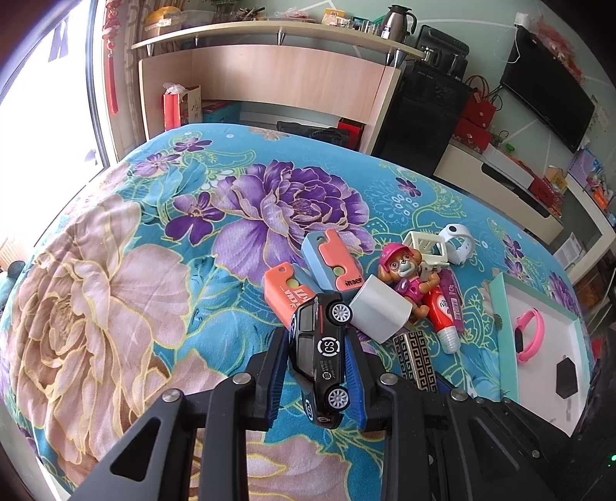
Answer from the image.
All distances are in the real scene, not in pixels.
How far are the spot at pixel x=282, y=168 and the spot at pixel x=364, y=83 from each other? 114.9 centimeters
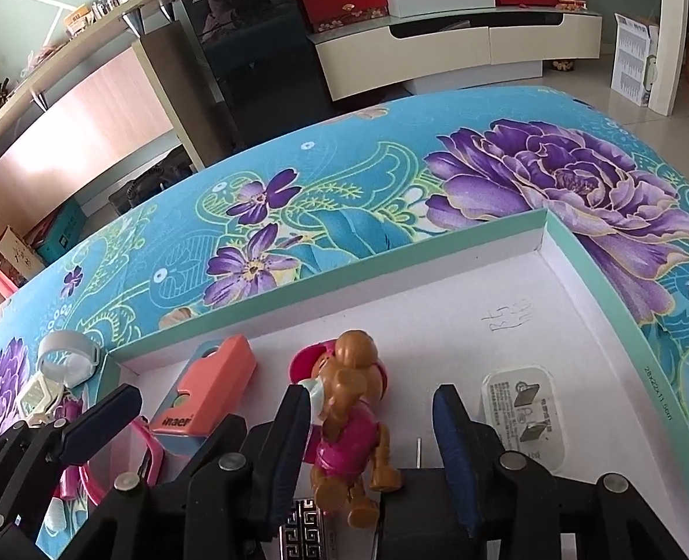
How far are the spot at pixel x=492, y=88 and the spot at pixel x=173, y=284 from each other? 36.8 centimeters
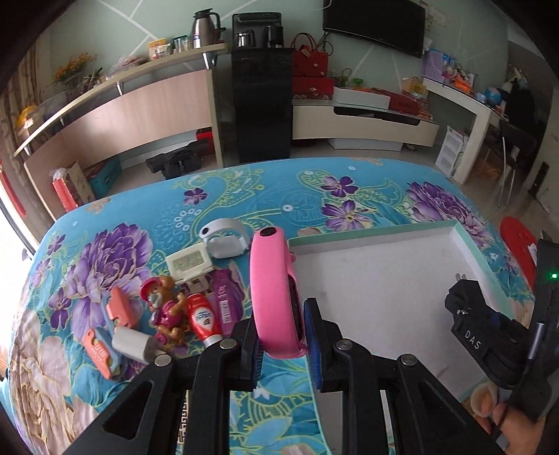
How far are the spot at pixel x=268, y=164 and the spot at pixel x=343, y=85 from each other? 143.2 centimeters
